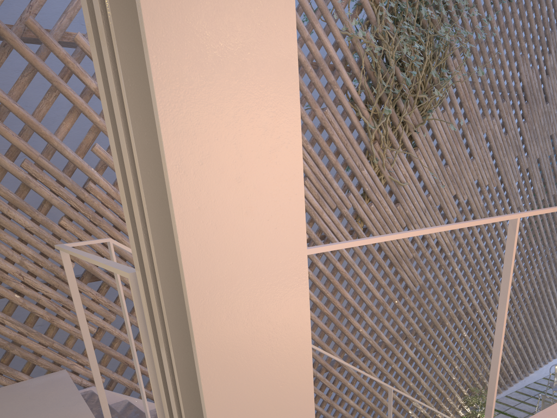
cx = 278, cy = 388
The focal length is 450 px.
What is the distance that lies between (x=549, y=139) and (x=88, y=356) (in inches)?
159

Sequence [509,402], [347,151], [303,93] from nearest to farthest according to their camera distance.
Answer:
[303,93], [347,151], [509,402]

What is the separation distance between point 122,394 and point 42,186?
0.80 metres

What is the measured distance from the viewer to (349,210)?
4.17 m

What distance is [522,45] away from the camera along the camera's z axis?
2.98 meters

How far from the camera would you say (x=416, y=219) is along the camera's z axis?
9.14 ft

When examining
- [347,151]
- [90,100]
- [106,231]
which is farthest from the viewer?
[90,100]

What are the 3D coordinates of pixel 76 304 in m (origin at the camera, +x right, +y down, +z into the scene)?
(-0.48, -0.20, 1.07)

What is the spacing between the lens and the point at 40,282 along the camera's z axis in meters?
1.57

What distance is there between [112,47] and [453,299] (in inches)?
128

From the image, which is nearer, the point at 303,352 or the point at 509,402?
the point at 303,352

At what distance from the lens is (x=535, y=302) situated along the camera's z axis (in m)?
4.22

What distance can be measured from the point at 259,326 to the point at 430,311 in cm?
291

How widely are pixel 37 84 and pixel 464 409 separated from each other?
3.95 metres

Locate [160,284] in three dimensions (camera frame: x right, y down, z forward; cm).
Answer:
(-13, -12, 51)

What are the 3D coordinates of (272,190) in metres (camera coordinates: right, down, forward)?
(-0.01, -0.20, 0.46)

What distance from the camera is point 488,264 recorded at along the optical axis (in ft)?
11.5

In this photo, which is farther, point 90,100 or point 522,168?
point 522,168

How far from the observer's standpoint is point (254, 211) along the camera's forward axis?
0.45m

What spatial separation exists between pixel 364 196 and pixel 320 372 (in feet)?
3.35

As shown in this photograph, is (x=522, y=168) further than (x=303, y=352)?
Yes

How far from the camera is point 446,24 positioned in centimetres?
241

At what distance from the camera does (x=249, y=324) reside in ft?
1.61
